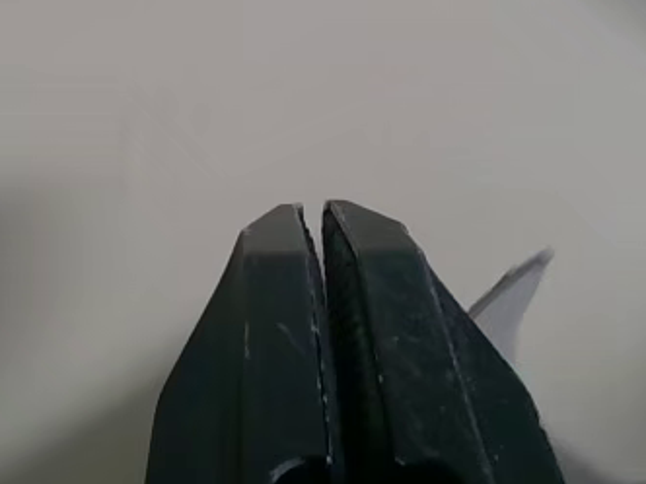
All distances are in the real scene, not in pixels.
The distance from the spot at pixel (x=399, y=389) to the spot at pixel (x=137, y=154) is 12.3 cm.
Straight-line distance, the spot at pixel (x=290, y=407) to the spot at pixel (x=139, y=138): 12.4 cm.
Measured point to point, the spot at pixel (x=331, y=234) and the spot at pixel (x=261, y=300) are 1.7 cm apart.
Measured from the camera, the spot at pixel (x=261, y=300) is 7.3 cm away.
